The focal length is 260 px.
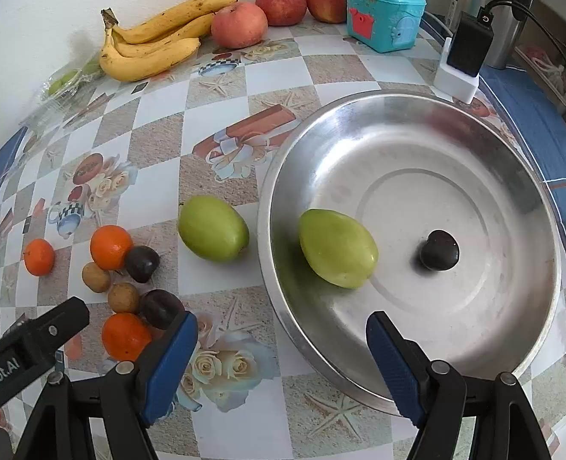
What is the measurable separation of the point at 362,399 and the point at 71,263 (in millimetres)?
267

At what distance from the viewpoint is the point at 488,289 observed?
0.14 metres

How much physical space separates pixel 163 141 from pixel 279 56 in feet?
0.54

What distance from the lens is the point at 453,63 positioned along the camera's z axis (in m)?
0.19

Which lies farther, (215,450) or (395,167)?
(395,167)

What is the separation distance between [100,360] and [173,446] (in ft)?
0.30

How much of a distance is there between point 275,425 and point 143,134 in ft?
0.93

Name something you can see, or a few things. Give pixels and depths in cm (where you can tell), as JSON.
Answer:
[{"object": "green fruit", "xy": [213, 228], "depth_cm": 14.8}, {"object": "wide metal bowl", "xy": [516, 191]}]

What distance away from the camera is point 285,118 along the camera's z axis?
8.51 inches

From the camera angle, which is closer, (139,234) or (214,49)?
(139,234)

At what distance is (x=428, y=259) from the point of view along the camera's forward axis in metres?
0.15

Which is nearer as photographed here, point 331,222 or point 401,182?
point 331,222

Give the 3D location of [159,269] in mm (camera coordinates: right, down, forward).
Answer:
(-92, 29, 180)

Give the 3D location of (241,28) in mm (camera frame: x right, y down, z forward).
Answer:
(-48, -241, 241)

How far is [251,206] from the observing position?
189 millimetres

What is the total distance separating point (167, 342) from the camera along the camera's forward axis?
81mm

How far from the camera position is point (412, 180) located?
0.18 metres

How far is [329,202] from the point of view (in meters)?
0.18
